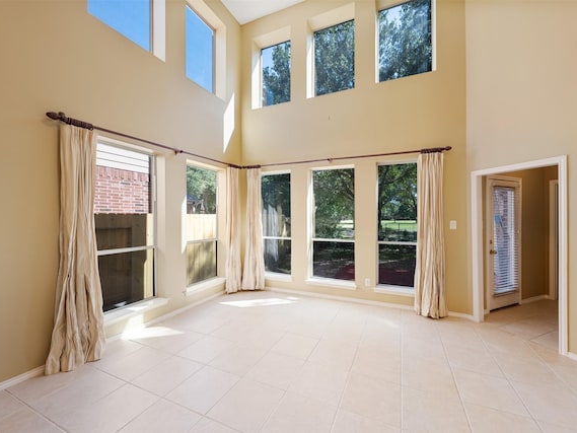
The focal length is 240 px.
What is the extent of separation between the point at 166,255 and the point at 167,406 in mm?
2041

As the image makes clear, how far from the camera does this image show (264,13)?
15.1 feet

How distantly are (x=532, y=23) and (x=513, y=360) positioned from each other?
3522mm

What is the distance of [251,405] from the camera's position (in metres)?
1.83

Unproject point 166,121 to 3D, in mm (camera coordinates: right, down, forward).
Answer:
(-1661, -1324, 3490)

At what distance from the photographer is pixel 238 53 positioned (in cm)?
485

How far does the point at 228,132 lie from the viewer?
461cm

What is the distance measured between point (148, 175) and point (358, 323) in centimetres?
345

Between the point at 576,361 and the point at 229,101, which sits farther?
the point at 229,101

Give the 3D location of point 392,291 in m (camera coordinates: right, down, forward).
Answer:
(1.63, 1.15, 3.65)

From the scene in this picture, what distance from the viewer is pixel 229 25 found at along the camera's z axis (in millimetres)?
4592

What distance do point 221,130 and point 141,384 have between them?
3739 mm

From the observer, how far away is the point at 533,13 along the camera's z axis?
96.4 inches

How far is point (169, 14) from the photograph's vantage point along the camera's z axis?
351cm

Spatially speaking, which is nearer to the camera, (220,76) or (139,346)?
(139,346)

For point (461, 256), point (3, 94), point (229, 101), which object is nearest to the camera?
point (3, 94)

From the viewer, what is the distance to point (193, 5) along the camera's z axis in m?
4.05

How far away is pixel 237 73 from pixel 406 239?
438cm

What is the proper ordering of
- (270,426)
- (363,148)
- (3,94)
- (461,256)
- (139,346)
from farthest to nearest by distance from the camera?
(363,148) > (461,256) > (139,346) > (3,94) > (270,426)

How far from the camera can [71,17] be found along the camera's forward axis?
8.29ft

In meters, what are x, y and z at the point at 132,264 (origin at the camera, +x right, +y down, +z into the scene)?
(-1.99, 0.61, 3.27)

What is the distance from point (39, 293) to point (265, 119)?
3.91 meters

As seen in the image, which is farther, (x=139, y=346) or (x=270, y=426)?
(x=139, y=346)
